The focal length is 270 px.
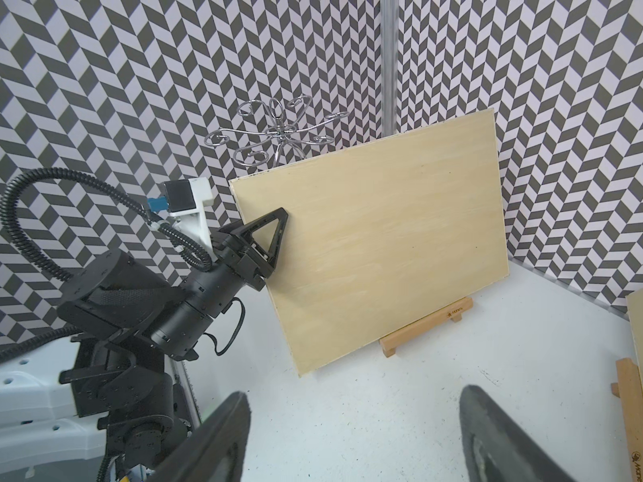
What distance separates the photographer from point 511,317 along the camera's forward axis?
519 millimetres

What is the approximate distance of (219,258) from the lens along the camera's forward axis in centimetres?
31.5

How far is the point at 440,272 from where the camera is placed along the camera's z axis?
476 mm

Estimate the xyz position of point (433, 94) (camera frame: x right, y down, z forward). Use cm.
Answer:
(26.9, -32.7, 64.7)

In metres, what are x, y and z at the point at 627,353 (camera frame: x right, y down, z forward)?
(0.519, 0.178, 0.437)

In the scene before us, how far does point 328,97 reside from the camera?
0.70 metres

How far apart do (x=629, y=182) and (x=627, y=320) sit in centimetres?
24.8

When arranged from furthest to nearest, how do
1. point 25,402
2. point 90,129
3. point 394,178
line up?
point 90,129 → point 394,178 → point 25,402

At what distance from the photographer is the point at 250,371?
0.51 m

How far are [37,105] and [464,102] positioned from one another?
2.536ft

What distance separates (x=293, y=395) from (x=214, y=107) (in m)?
0.54

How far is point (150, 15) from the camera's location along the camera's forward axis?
453mm

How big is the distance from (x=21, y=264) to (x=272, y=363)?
0.48m

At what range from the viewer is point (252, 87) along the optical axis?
1.942ft

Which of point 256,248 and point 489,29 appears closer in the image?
point 256,248

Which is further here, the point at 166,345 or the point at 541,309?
the point at 541,309

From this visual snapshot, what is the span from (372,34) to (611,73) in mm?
490

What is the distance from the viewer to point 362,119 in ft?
2.60

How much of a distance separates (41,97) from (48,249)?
242mm

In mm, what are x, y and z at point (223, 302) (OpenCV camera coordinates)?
(-115, 69, 322)

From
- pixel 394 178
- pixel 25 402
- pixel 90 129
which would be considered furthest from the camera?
pixel 90 129

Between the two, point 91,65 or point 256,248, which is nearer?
point 256,248

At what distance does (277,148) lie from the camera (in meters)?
0.68
